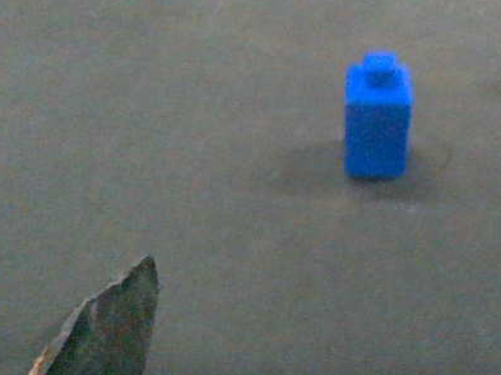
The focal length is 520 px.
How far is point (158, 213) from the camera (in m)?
0.369
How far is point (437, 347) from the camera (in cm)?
29.1
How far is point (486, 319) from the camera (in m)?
0.302
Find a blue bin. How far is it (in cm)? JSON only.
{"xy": [377, 82], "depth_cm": 35.1}
